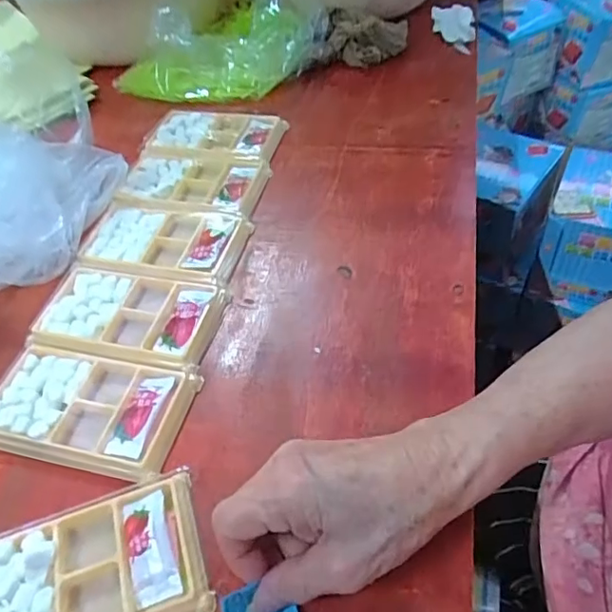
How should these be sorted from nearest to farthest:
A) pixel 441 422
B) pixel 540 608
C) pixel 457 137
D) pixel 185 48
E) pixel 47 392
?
pixel 441 422 < pixel 47 392 < pixel 540 608 < pixel 457 137 < pixel 185 48

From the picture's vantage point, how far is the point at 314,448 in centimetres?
26.9

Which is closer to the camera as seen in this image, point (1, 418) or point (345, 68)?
point (1, 418)

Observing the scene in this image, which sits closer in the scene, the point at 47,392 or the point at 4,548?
the point at 4,548

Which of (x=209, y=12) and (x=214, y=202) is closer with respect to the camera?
(x=214, y=202)

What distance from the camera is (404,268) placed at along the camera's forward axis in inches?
17.06

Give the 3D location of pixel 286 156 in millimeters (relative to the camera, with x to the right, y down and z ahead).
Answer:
(-19, -149, 547)

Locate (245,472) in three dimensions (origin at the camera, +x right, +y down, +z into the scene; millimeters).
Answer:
(-37, 102, 336)

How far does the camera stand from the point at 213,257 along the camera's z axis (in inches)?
17.53

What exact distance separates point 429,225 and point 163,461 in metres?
0.276

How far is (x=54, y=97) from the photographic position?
0.572m

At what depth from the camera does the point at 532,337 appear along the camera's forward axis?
34.23 inches

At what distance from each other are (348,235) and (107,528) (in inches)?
11.07

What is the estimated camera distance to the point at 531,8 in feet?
3.363

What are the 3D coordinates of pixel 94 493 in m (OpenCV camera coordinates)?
(-0.129, 0.114, 0.336)

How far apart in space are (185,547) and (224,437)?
0.070m

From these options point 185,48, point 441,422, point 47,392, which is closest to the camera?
point 441,422

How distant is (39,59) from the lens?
747 millimetres

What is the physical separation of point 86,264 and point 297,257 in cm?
17.4

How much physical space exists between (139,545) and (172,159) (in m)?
0.366

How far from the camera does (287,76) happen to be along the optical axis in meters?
0.633

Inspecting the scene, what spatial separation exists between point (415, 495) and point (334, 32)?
1.796 feet

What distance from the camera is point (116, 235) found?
0.479 m
